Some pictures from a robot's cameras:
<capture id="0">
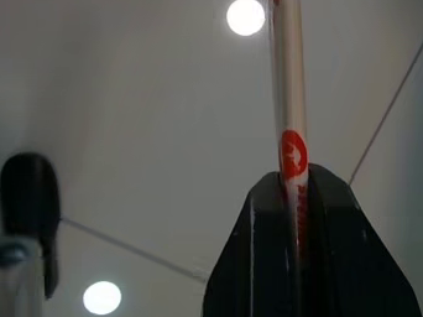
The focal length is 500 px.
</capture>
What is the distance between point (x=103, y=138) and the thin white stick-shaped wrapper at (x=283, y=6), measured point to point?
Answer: around 0.564 metres
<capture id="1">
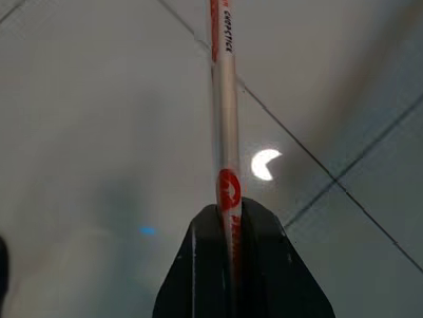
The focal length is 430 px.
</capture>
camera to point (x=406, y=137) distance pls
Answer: around 0.683 metres
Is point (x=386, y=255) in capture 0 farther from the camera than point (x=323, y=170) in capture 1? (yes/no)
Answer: no
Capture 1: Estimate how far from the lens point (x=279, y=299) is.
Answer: around 0.072 metres
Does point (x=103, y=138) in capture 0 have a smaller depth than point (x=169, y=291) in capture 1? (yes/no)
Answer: no
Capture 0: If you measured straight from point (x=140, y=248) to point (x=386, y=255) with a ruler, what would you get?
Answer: around 0.635 metres
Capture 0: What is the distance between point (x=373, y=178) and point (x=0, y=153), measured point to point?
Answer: around 0.504 metres
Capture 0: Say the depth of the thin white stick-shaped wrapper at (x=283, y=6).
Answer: around 0.111 metres
